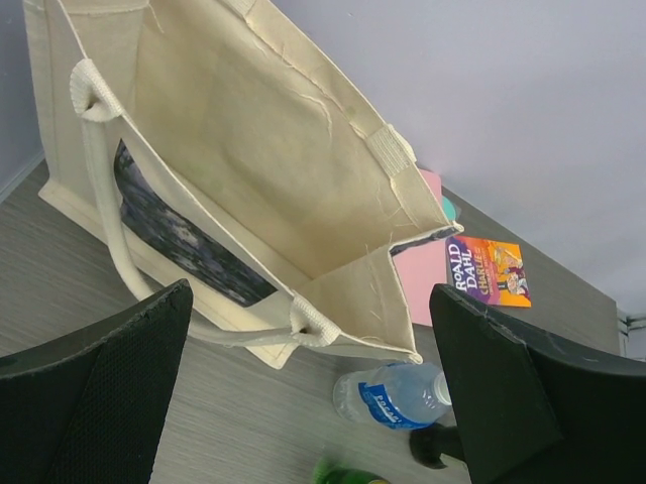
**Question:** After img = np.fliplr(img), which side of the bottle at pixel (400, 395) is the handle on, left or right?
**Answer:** right

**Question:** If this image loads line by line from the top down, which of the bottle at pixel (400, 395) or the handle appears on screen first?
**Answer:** the handle

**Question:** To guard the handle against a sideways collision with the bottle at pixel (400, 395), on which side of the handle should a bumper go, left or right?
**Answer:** right

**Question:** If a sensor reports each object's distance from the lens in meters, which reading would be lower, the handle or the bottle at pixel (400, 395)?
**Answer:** the handle

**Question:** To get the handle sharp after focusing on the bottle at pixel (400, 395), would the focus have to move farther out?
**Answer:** no

